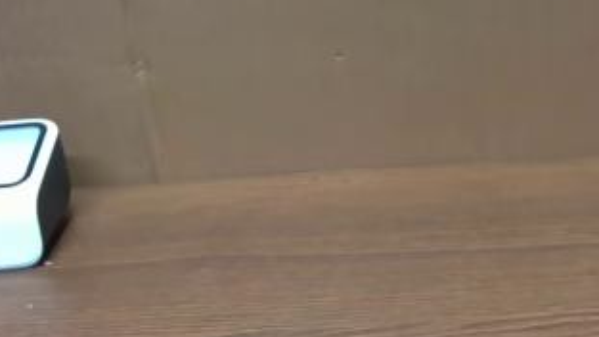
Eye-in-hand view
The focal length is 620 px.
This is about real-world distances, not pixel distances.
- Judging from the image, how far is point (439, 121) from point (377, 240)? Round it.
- Somewhere around 0.17 metres.
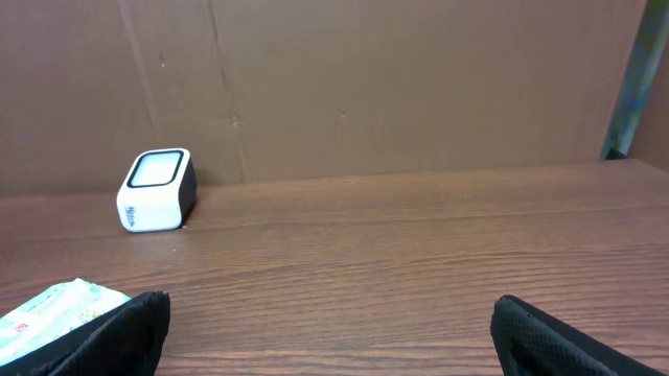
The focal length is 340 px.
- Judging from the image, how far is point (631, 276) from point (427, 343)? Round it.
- Somewhere around 0.24 metres.
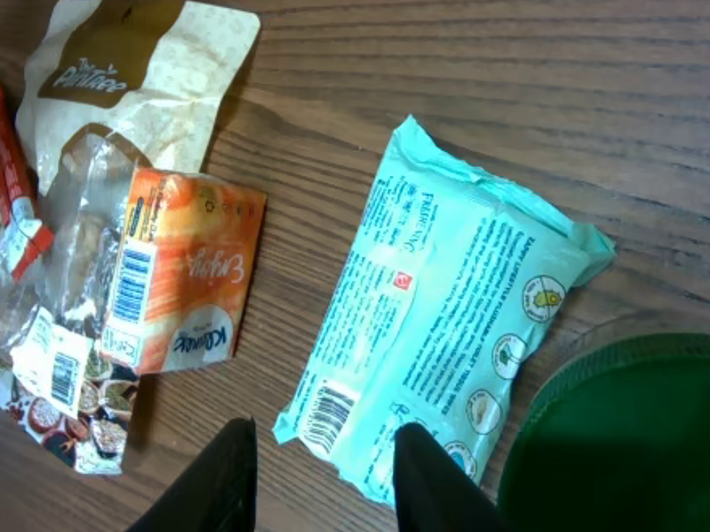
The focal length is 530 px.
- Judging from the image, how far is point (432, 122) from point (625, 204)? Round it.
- Somewhere around 0.07 metres.
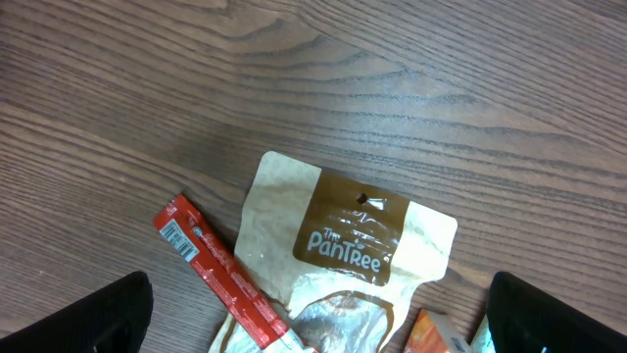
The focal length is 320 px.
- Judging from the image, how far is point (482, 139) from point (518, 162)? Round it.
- Somewhere around 0.03 metres.
